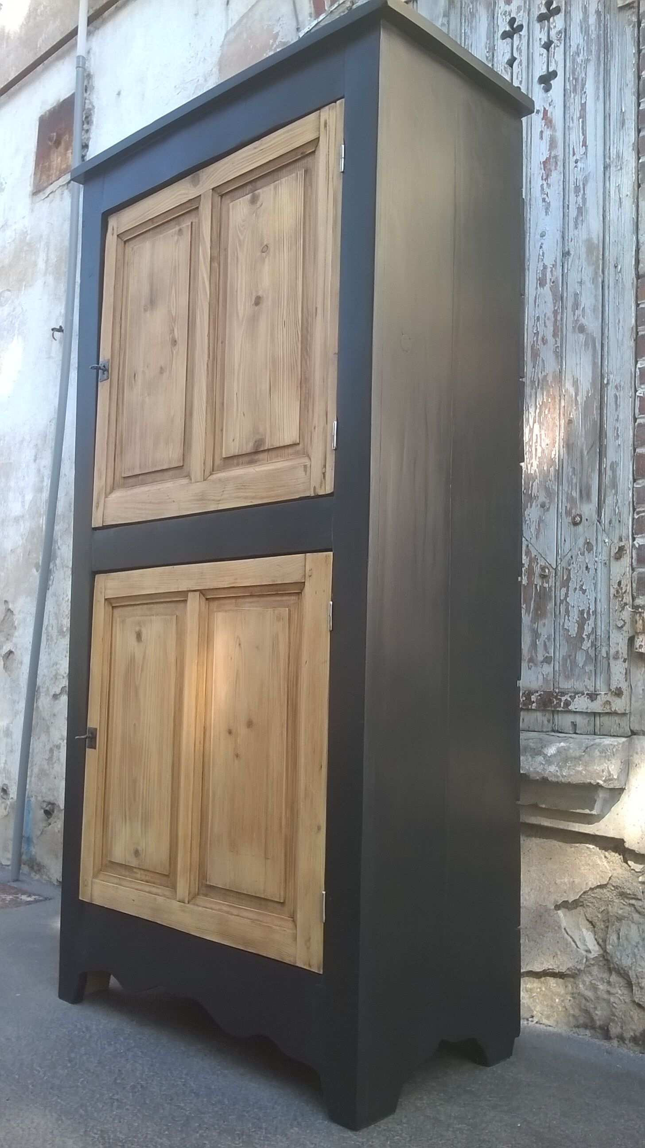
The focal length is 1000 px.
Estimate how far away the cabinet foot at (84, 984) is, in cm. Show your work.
Edges: (58, 986), (109, 987)
Real size ≈ 11.1 cm
Size in the image = sqrt((109 - 58)^2 + (987 - 986)^2) = 51 px
Distance from the camera = focal length * real size / size in the image = 1000 * 11.1 / 51 = 217.6 cm
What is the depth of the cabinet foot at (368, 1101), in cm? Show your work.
Edges: (321, 1083), (401, 1089)
Real size ≈ 13.4 cm
Size in the image = sqrt((401 - 321)^2 + (1089 - 1083)^2) = 80 px
Distance from the camera = focal length * real size / size in the image = 1000 * 13.4 / 80 = 167.5 cm
